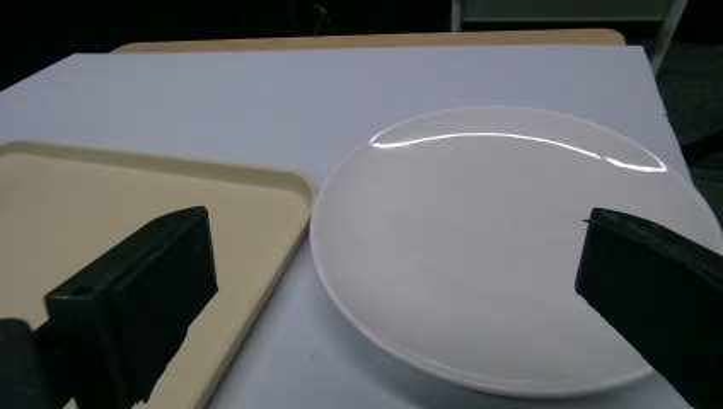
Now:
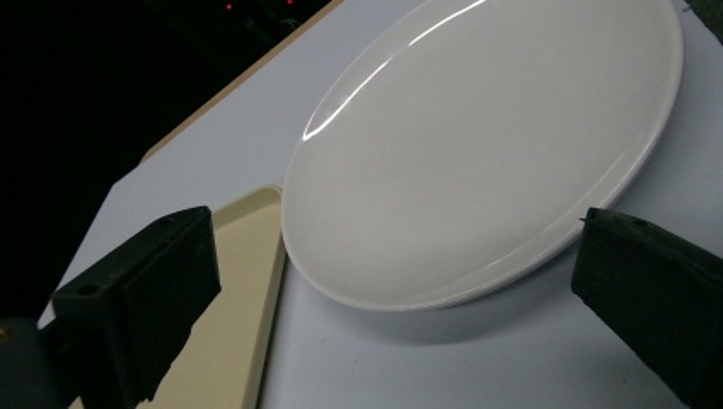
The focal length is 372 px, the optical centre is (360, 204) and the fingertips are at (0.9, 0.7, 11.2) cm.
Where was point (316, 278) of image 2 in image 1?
[334, 288]
